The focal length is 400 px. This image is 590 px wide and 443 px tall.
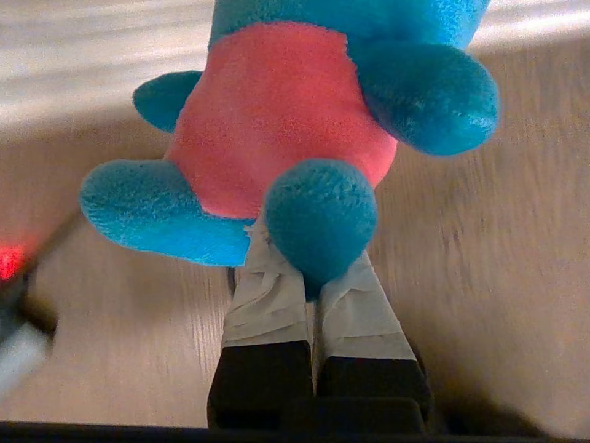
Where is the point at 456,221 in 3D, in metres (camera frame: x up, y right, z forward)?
(-0.001, 0.253, 0.652)

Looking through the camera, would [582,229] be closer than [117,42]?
No

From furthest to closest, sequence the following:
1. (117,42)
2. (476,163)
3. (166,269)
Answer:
(476,163)
(166,269)
(117,42)

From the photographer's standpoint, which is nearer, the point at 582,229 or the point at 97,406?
the point at 97,406

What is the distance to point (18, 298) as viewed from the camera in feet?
1.333

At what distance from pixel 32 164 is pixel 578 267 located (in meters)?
0.925

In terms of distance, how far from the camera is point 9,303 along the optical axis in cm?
39.2

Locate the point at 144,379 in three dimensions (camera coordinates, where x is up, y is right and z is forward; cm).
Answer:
(-20.9, -20.0, 51.0)

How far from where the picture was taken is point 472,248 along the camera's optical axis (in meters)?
0.681

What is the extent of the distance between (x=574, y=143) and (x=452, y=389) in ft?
1.575

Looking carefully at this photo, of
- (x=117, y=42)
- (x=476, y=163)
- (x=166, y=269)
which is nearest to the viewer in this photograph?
(x=117, y=42)

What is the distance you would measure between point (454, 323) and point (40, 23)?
2.357 ft

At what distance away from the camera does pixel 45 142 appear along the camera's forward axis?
398 mm

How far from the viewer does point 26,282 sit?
421mm

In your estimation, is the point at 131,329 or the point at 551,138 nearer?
the point at 131,329

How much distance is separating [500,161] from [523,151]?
4.7 centimetres

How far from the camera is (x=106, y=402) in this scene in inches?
19.63

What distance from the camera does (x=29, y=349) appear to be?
399 millimetres

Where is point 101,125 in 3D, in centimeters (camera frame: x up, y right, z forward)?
(10.4, -20.9, 41.5)

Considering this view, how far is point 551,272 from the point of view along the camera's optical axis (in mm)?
775

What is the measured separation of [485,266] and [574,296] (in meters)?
0.257

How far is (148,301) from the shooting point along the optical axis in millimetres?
486

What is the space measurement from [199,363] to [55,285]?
0.699 feet
